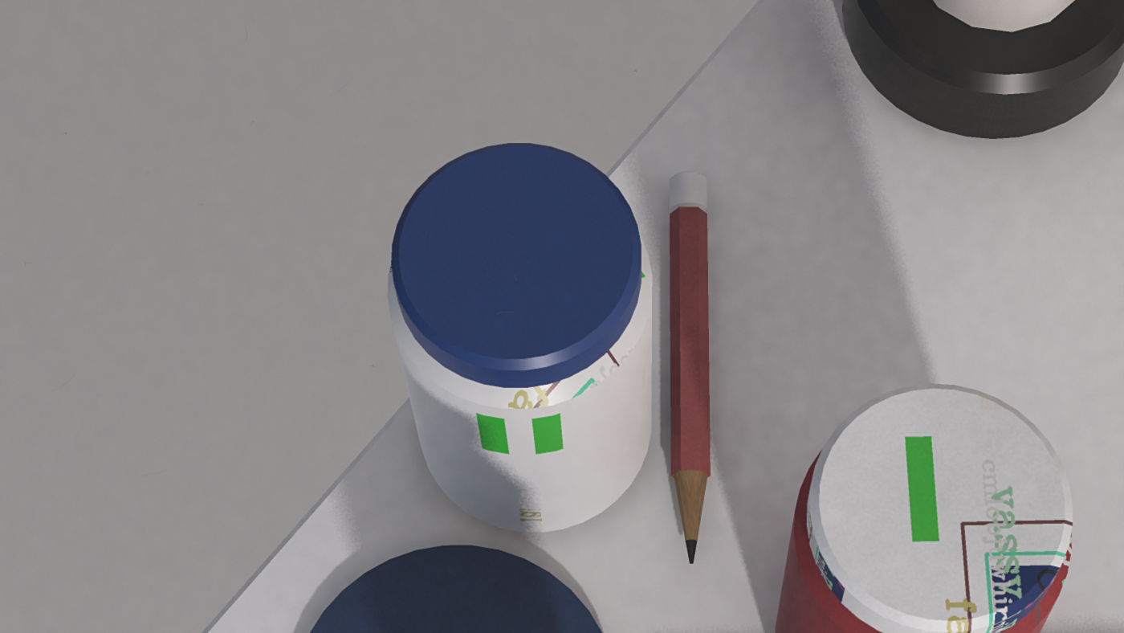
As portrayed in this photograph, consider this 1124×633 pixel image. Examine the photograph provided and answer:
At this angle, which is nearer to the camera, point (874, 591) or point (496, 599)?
point (874, 591)

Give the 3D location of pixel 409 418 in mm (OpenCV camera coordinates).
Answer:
(-43, 28, 697)

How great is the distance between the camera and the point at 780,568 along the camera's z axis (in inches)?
26.64

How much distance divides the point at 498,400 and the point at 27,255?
1.162 meters

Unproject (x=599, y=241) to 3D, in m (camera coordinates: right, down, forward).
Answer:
(0.009, -0.018, 0.587)

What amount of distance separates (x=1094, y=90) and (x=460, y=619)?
0.236m

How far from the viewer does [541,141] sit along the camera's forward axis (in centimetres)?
172.1

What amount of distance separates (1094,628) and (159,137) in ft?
3.818

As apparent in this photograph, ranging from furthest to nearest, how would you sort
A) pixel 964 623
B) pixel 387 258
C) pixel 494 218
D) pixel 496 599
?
1. pixel 387 258
2. pixel 496 599
3. pixel 494 218
4. pixel 964 623

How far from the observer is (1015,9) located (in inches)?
27.13

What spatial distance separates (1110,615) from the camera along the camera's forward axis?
2.193 ft

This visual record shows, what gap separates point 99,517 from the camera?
1.622 meters

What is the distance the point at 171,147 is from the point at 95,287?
11.4 cm

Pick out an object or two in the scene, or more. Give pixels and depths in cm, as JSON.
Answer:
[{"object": "jar", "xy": [525, 334], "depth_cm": 57.8}]

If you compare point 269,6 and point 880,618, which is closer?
point 880,618

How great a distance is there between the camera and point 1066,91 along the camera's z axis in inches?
27.70

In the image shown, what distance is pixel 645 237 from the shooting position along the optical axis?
717 millimetres

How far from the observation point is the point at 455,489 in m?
0.667
